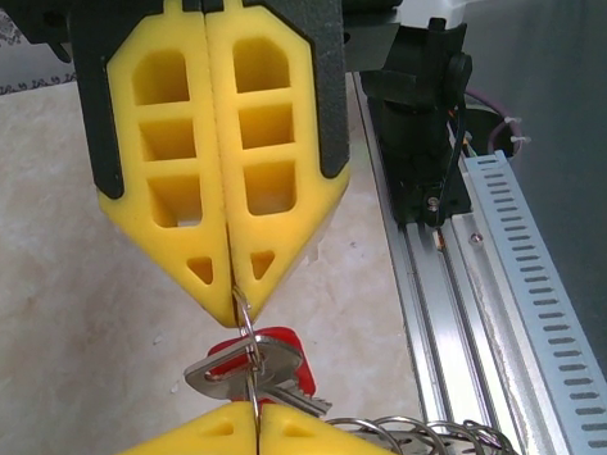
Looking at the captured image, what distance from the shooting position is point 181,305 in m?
0.460

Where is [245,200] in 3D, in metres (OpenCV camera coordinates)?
(-0.012, -0.005, 0.102)

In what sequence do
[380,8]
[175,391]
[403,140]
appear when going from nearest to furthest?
1. [380,8]
2. [175,391]
3. [403,140]

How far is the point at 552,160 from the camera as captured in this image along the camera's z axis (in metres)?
0.512

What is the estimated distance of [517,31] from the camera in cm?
64.3

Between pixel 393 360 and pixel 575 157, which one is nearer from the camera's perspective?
pixel 393 360

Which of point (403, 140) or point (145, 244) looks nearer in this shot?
point (145, 244)

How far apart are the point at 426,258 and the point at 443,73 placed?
0.157 metres

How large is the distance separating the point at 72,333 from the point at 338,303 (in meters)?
0.250

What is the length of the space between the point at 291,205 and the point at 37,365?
0.427m

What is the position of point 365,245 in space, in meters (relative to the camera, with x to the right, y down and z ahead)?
(0.057, 0.017, 0.478)

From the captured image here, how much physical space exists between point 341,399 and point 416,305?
10.3cm

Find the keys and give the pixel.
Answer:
(266, 362)

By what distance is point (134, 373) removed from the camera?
1.385 feet

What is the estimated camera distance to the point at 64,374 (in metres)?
0.429

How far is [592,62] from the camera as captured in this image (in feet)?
1.940

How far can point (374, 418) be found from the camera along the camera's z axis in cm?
37.8

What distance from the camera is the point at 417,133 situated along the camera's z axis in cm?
48.4
